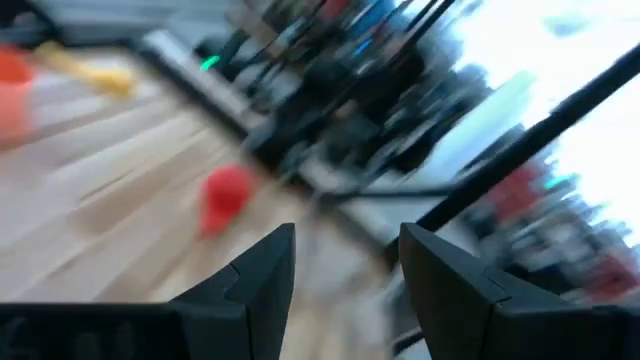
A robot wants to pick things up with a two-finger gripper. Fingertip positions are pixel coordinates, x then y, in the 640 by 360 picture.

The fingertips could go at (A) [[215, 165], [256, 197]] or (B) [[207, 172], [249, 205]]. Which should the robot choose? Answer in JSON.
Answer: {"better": "B", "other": "misses"}

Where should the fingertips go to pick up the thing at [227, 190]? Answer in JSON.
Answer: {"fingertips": [[203, 189], [249, 206]]}

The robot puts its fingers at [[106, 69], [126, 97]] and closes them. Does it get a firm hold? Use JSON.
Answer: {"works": true}

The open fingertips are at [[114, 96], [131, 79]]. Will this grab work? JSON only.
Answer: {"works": true}

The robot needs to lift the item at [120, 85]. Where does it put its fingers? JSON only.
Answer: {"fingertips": [[85, 70], [141, 93]]}

